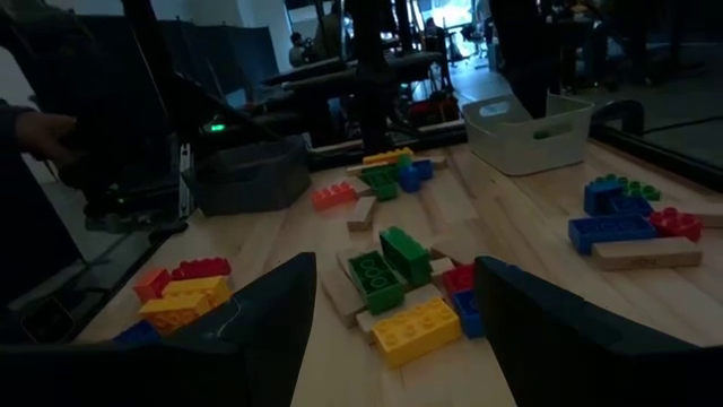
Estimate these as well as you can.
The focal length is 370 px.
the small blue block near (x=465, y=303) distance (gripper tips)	20.8 cm.
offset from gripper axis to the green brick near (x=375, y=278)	0.2 cm to the left, 11.8 cm down.
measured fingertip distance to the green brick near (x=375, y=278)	21.9 cm.
